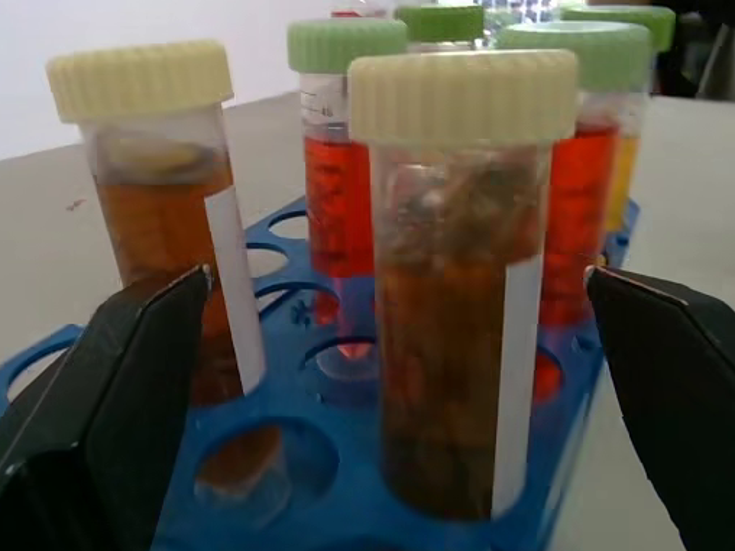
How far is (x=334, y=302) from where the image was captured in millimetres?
177

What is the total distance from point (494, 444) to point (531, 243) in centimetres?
3.7

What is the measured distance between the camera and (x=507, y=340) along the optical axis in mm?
95

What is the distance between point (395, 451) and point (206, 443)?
42 millimetres

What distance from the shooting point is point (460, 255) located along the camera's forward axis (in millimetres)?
89

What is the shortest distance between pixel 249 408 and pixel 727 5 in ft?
3.123

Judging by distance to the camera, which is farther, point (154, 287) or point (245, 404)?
point (245, 404)

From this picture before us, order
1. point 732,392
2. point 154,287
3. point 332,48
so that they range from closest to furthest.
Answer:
1. point 732,392
2. point 154,287
3. point 332,48

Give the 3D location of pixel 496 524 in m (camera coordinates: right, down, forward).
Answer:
(0.023, 0.045, 0.104)

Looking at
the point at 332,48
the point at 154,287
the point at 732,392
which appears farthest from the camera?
the point at 332,48

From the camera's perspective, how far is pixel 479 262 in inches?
3.53

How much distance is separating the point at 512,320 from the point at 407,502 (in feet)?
0.138

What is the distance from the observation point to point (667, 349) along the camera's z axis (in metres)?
0.079

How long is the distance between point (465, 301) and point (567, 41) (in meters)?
0.085

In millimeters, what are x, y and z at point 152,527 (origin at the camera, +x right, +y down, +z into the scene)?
(-27, 32, 72)

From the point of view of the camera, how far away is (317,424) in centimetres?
12.8

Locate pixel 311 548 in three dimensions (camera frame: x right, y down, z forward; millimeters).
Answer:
(-10, 48, 100)

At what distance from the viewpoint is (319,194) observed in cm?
17.6

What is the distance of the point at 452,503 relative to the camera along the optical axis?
0.347 feet

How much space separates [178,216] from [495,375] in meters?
0.069

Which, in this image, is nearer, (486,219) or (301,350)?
(486,219)

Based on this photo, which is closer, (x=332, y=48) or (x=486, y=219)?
(x=486, y=219)

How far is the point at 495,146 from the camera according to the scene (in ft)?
0.273
